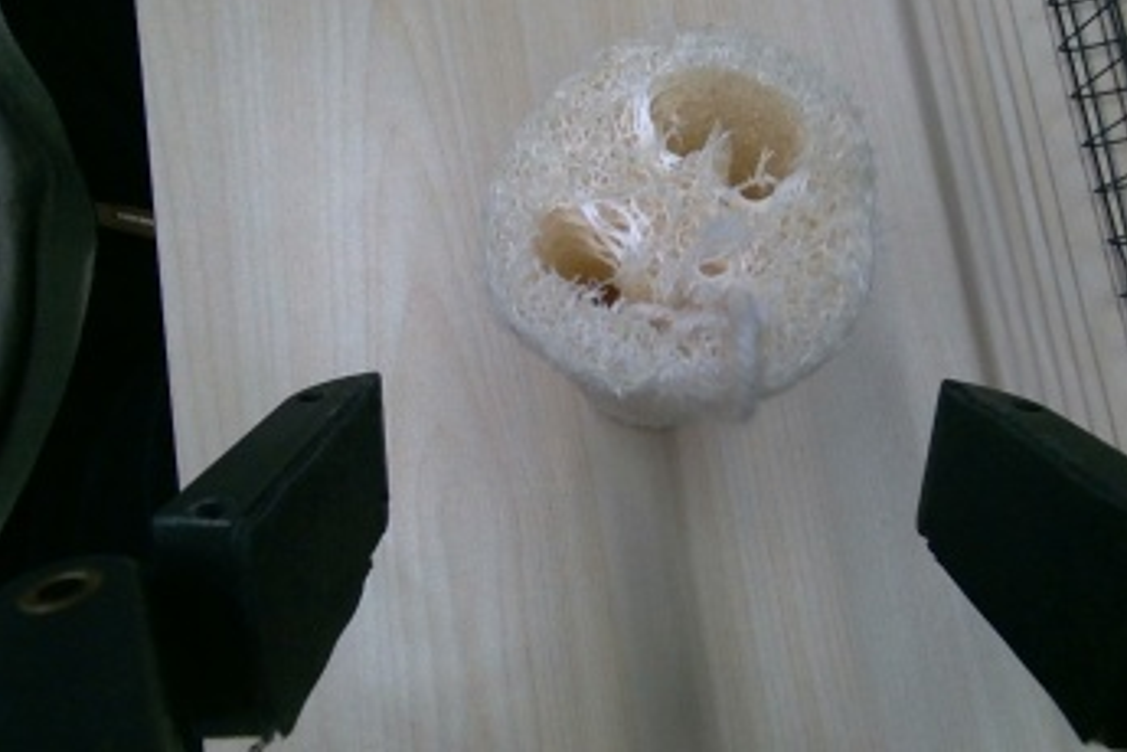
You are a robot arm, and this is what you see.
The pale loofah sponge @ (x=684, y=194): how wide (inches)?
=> 2.3 inches.
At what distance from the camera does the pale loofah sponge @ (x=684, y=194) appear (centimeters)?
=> 10.5 centimeters.
